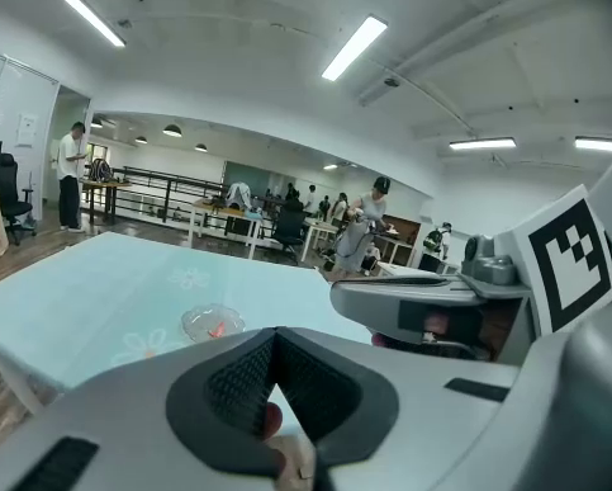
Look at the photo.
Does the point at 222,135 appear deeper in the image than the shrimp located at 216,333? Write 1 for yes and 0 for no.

1

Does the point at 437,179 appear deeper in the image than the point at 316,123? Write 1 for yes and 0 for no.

1

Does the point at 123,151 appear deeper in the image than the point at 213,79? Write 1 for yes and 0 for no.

1

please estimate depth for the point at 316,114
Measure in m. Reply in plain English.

Somewhere near 3.05 m.

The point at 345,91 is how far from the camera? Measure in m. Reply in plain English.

3.00 m or so.

